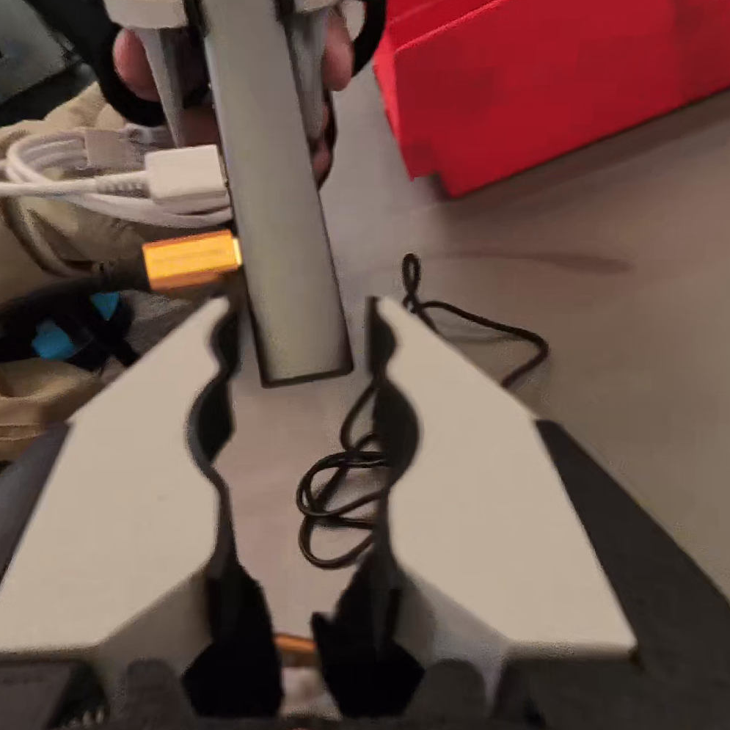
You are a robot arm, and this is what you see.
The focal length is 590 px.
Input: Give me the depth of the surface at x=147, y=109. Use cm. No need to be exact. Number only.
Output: 21
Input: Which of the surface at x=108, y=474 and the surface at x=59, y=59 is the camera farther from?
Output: surface at x=59, y=59
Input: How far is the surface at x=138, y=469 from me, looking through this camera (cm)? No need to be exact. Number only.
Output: 8
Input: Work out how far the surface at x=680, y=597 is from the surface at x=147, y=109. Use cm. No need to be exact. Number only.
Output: 22
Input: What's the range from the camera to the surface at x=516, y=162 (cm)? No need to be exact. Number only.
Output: 36
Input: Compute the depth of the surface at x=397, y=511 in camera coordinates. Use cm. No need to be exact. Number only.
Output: 8
